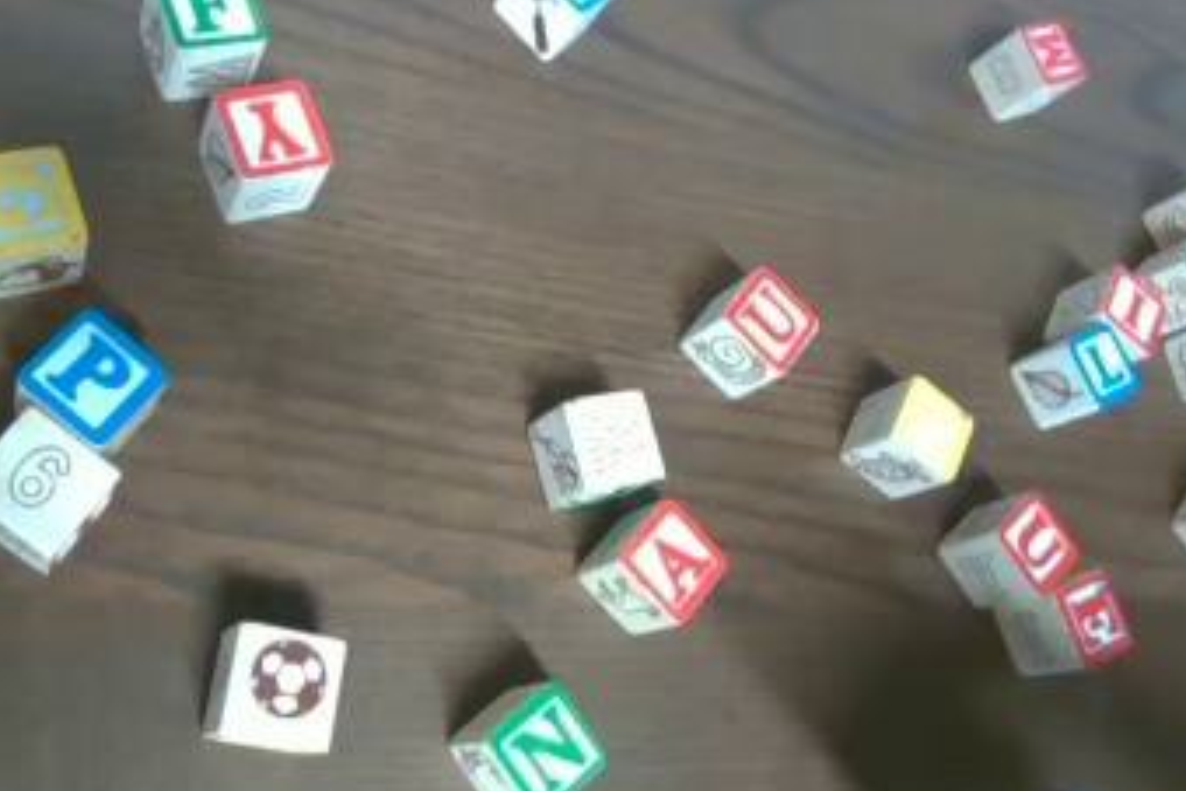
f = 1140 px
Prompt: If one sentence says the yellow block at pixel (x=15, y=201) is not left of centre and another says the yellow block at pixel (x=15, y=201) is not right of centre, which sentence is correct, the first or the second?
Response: the second

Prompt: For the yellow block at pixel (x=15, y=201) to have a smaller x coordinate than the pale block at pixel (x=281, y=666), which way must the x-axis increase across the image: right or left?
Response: right

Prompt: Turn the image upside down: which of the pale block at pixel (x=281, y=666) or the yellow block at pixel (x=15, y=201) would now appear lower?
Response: the yellow block

